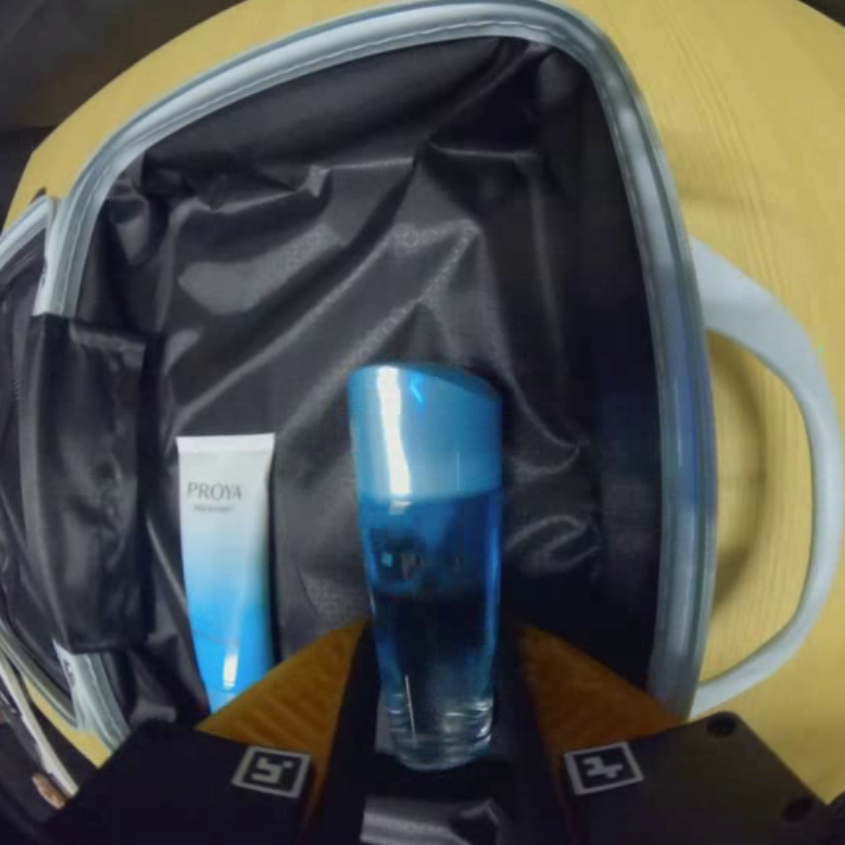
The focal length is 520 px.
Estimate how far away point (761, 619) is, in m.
0.200
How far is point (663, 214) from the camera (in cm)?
10.2
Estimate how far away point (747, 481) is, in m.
0.204
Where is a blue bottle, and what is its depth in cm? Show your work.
Position in the image: (426, 546)
Edges: (364, 569), (501, 560)
Apparent size = √((501 - 364)² + (569 - 560)²) = 137 px
Real size ≈ 3.4 cm
Distance = focal length × real size / apparent size = 520 × 3.4 / 137 = 12.9 cm
